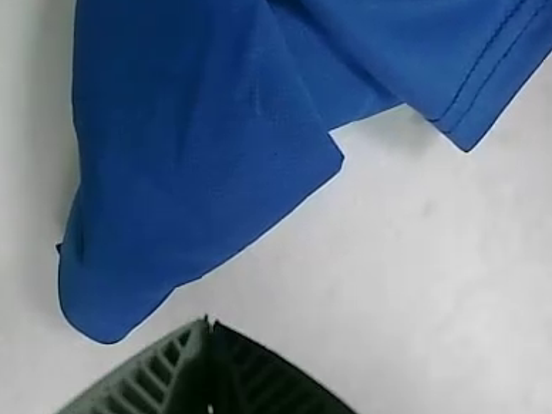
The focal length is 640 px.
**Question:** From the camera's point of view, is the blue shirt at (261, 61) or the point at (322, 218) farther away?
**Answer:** The point at (322, 218).

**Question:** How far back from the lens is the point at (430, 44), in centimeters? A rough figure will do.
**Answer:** About 20 centimeters.

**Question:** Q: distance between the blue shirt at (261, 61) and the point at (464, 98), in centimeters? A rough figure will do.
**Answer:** About 7 centimeters.

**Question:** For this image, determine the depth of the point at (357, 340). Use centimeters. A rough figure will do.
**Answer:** About 24 centimeters.

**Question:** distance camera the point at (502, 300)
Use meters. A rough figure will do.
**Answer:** About 0.23 meters.

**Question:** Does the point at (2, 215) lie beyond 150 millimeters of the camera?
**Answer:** Yes.

